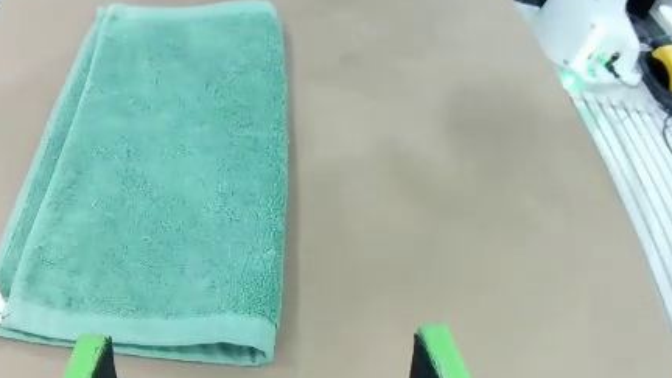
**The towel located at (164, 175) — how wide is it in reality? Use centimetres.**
approximately 18.4 centimetres

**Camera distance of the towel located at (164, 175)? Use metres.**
approximately 0.393 metres

